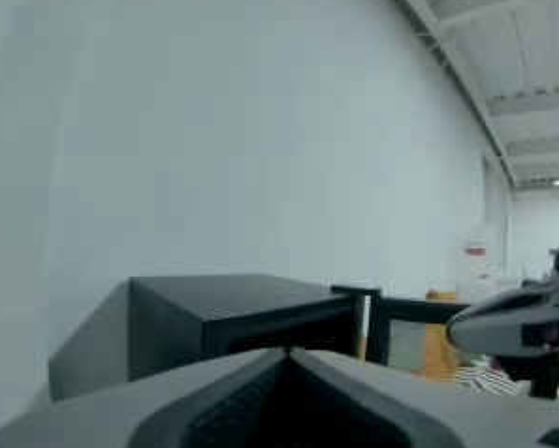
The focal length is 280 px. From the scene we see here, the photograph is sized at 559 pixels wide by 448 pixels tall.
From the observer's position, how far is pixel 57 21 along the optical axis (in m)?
0.408

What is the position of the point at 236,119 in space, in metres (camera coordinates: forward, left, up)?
(0.766, 0.122, 0.295)

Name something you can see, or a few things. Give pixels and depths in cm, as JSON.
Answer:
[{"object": "fridge", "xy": [219, 315], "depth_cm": 35.0}]

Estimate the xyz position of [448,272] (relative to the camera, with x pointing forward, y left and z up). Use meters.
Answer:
(2.187, -1.427, -0.414)

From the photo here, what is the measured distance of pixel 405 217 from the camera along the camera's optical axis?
1.554m

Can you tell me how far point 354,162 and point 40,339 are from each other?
1186 millimetres

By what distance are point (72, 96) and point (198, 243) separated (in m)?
0.437

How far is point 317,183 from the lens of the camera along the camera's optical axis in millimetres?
1011

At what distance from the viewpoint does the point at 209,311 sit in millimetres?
369

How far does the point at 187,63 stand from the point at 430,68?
6.947 ft

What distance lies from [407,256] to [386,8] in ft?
5.138

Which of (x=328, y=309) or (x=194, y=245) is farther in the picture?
(x=194, y=245)

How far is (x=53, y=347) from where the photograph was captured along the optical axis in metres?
0.462

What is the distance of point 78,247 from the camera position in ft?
1.637

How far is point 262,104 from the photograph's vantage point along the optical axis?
32.62 inches

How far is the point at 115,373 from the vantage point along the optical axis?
549 millimetres

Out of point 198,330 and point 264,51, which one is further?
point 264,51

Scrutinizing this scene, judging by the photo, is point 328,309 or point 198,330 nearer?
point 198,330
